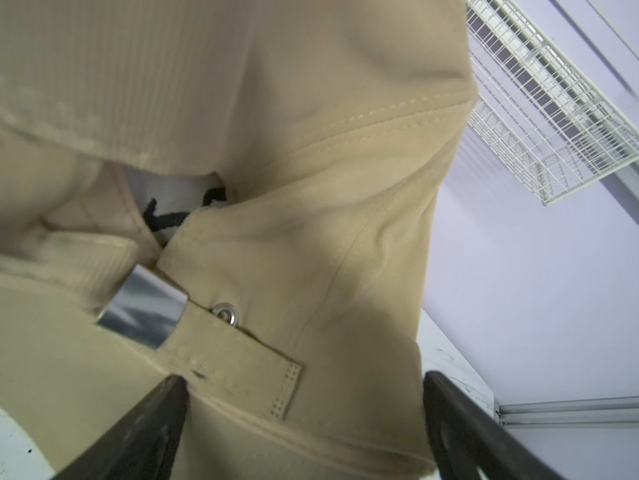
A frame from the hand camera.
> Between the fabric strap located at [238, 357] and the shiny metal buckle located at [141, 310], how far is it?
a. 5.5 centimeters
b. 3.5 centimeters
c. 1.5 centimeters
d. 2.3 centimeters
b
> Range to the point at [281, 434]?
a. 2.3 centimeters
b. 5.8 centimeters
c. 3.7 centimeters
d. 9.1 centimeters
d
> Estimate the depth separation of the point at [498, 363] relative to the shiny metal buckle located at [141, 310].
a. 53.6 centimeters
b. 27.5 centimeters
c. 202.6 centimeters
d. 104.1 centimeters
a
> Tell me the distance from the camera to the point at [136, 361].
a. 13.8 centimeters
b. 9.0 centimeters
b
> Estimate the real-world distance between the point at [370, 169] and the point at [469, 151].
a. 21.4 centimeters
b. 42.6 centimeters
b
